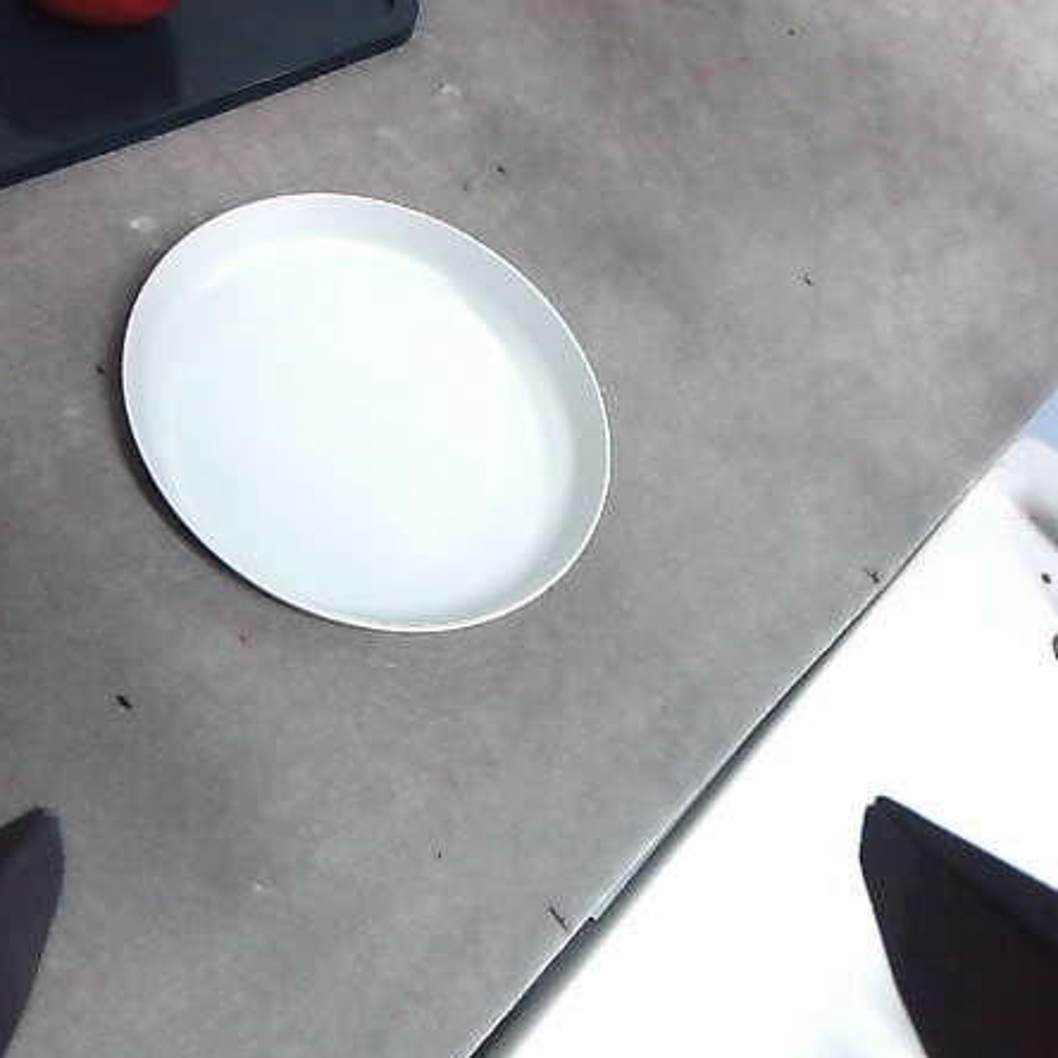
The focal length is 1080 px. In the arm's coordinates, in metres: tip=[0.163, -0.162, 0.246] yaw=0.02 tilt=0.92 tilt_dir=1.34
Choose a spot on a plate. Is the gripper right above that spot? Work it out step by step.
Plate: pixel (365, 406)
Where the gripper would land: (230, 1055)
Gap right in the picture ≈ 0.026 m
Gap up in the picture ≈ 0.228 m
Picture right, in the arm's axes = (cos(yaw), sin(yaw)) = (cos(0.02), sin(0.02)) = (1.000, 0.020)
Picture up, in the arm's axes = (-sin(yaw), cos(yaw)) = (-0.020, 1.000)
Move = gap right × picture right + gap up × picture up = 0.026 × (1.000, 0.020) + 0.228 × (-0.020, 1.000) = (0.021, 0.229) m
Target = tip + move = (0.163, -0.162) + (0.021, 0.229) = (0.184, 0.067) m
Length of the move = √(0.021² + 0.229²) = 0.230 m
Lined up (within 0.02 m)? 0.230 ≥ 0.02, so no
